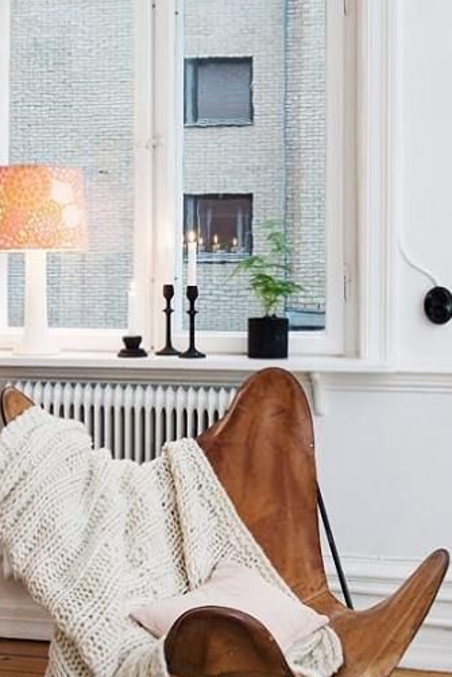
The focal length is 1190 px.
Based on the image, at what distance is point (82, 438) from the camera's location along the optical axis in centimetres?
275

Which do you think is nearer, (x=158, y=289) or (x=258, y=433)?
(x=258, y=433)

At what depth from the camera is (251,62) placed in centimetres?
379

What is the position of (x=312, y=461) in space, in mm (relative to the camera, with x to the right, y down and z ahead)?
(214, 305, 2973)

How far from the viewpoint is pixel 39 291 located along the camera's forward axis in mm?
3720

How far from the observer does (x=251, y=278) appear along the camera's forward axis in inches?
147

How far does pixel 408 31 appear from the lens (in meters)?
3.52

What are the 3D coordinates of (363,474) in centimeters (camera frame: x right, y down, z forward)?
(41, 40, 359)

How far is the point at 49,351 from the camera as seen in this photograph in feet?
12.2

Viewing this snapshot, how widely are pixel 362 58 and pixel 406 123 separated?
24 centimetres

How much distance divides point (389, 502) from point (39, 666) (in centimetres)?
114

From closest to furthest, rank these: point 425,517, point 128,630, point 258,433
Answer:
1. point 128,630
2. point 258,433
3. point 425,517

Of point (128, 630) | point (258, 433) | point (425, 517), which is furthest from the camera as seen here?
point (425, 517)

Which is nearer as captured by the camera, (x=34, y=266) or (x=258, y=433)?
(x=258, y=433)

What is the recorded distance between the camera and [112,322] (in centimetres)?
390

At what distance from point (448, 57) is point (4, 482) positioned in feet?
6.20

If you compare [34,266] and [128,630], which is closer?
[128,630]

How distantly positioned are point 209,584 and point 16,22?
214 centimetres

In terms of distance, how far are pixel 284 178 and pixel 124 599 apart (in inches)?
64.9

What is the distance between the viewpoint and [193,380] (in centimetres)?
368

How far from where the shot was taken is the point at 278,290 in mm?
3630

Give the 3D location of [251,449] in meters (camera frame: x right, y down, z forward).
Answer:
(0.06, 0.27, 2.94)

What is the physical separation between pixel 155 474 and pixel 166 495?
6 centimetres
